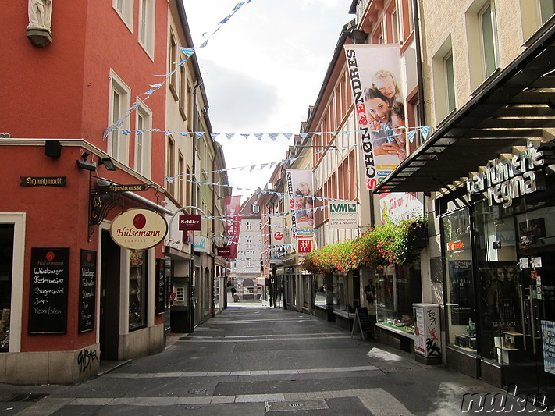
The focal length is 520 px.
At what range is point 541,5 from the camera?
7.59m

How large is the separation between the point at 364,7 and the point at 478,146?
12.8 meters

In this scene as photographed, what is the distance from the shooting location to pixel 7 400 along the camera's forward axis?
26.2ft

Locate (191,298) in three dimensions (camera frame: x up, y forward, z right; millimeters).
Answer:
(-3508, 20193, -3322)

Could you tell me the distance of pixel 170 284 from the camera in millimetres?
20165

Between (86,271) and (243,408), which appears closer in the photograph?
(243,408)

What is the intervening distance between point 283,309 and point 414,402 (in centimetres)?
3764

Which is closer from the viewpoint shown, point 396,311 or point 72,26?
point 72,26

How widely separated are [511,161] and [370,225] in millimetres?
11616

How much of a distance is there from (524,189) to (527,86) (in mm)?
1749

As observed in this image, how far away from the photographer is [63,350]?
9074mm

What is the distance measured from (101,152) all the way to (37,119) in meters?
1.28

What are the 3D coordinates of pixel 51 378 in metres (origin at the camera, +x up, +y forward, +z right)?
(-2.92, 9.00, -3.87)

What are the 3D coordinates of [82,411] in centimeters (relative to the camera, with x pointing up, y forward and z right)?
(-290, 745, -277)

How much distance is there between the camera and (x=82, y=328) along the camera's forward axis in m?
9.43

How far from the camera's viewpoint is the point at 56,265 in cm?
925

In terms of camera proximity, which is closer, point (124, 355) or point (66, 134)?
point (66, 134)

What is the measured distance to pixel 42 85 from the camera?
31.8 feet

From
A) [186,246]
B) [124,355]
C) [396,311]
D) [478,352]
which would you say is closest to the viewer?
[478,352]

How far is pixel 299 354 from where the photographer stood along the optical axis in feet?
42.9

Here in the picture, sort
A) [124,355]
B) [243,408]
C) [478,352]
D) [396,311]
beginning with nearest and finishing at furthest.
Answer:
[243,408] < [478,352] < [124,355] < [396,311]

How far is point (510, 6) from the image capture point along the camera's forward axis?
8135 millimetres

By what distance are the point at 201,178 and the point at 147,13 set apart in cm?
1307
